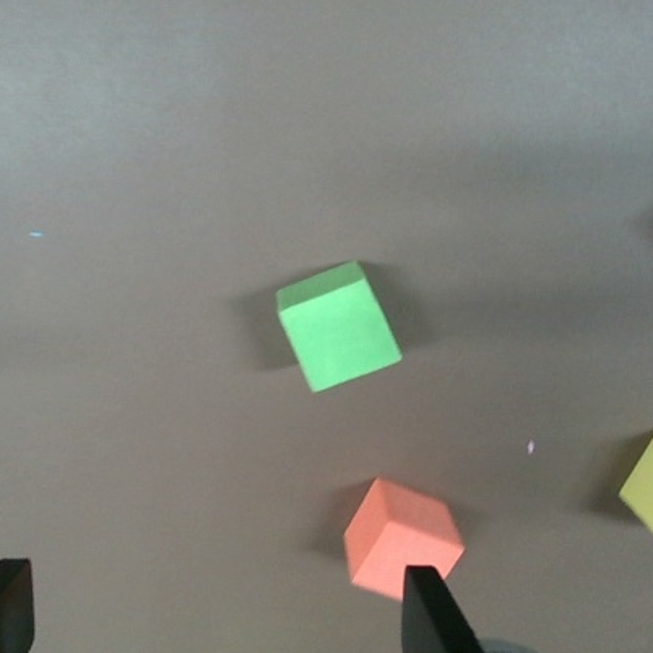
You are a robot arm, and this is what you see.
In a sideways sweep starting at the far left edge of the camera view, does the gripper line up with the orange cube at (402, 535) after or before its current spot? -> after
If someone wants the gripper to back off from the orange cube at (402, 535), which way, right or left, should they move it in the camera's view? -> left
